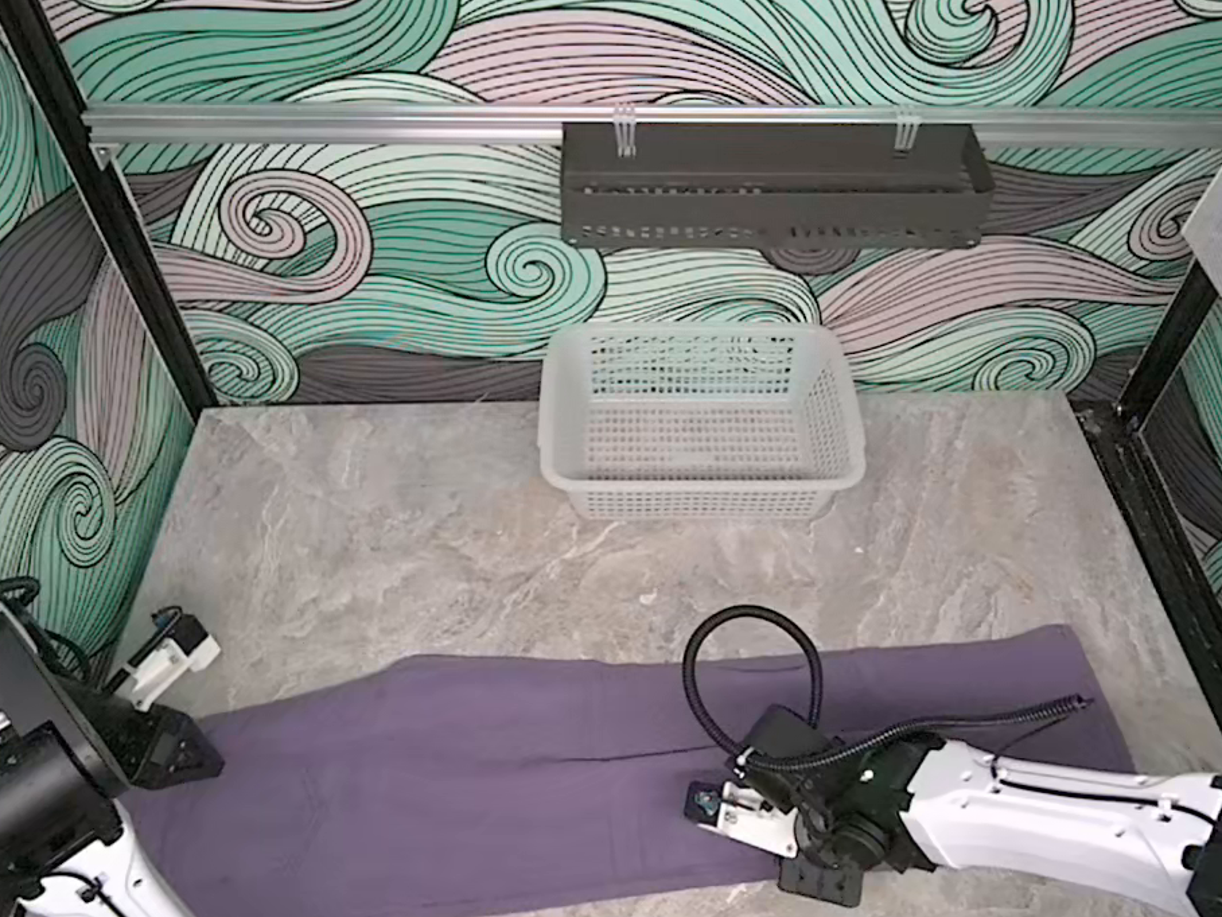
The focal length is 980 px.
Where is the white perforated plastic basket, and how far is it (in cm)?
(634, 420), 121.9 cm
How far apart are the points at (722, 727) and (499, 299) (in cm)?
64.2
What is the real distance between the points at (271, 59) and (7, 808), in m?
0.723
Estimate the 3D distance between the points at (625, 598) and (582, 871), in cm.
29.6
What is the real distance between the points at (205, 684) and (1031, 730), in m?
0.782
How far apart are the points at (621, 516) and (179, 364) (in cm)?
57.6
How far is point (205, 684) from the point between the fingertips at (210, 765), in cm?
9.6
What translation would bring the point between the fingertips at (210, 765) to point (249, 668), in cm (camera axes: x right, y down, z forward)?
0.5, -7.6, 8.2
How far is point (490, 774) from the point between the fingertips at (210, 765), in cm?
26.3
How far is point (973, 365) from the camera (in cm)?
124.6
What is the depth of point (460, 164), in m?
1.033
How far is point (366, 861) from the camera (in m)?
0.865
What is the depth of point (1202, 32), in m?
0.923
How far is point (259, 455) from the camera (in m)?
1.193
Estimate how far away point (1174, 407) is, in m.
1.203
